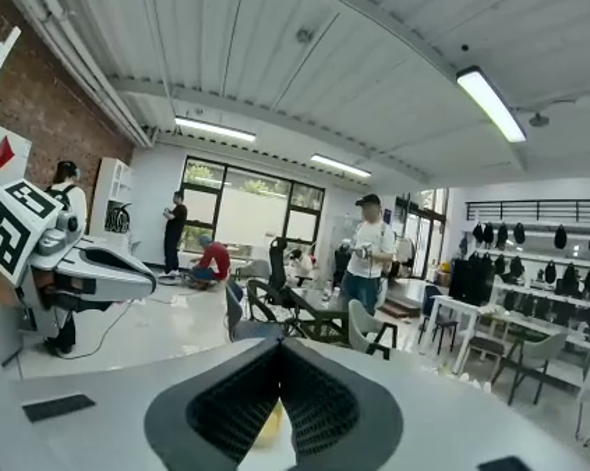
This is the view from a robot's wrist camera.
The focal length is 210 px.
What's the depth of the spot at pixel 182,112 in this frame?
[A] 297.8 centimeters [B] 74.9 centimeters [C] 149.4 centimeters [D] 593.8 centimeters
[A] 297.8 centimeters

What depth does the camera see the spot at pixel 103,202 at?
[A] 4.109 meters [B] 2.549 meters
[B] 2.549 meters

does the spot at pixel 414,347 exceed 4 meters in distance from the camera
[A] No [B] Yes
[A] No

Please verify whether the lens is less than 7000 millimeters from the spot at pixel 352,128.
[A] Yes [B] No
[A] Yes

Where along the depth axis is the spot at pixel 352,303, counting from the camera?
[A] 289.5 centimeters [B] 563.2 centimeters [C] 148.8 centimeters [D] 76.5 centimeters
[C] 148.8 centimeters

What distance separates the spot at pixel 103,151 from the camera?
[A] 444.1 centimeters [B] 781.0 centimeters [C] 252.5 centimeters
[C] 252.5 centimeters

